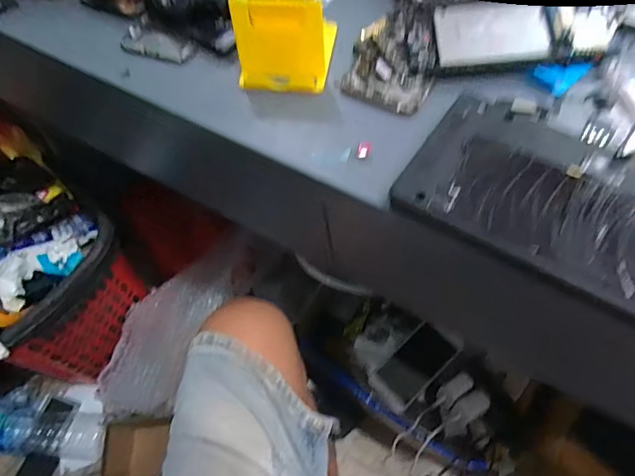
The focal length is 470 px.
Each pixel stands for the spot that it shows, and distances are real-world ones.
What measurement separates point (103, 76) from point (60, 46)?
2.74 inches

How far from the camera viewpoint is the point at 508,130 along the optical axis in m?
0.323

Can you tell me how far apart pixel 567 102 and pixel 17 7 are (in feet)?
1.662

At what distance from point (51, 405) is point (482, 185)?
1.039 metres

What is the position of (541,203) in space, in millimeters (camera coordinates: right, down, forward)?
(139, -22, 287)

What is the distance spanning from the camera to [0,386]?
3.023 ft

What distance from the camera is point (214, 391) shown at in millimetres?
473

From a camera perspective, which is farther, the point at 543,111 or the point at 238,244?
the point at 238,244

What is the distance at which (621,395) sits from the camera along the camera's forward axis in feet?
2.084

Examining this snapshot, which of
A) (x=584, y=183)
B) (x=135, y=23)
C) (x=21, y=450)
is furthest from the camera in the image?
(x=21, y=450)

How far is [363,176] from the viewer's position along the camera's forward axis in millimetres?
335

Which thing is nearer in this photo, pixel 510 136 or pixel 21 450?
pixel 510 136

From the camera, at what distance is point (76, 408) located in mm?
998

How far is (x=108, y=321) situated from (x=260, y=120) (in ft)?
2.224

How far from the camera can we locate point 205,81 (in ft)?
1.319

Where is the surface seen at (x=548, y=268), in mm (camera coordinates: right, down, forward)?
(135, 18, 269)

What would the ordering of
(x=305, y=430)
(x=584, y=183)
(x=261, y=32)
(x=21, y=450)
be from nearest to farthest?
(x=584, y=183)
(x=261, y=32)
(x=305, y=430)
(x=21, y=450)

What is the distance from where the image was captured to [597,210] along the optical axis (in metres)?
0.279

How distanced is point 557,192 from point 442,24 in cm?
17.7

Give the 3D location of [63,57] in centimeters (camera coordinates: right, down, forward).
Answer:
(-22.4, -15.9, 43.7)

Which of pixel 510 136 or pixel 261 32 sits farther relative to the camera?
pixel 261 32

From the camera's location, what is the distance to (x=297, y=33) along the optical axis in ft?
1.194
